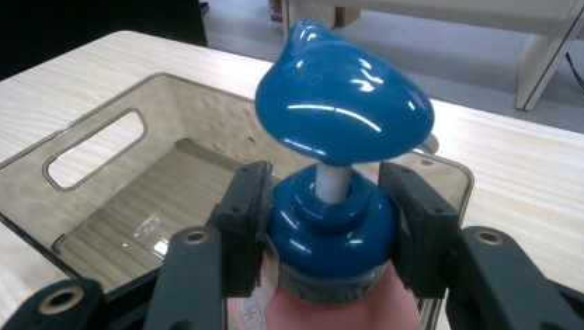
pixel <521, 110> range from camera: 149 cm
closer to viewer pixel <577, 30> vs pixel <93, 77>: pixel <93, 77>
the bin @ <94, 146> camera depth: 32 cm
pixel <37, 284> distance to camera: 22 cm
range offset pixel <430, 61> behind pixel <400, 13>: 40 cm
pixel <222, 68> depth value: 44 cm
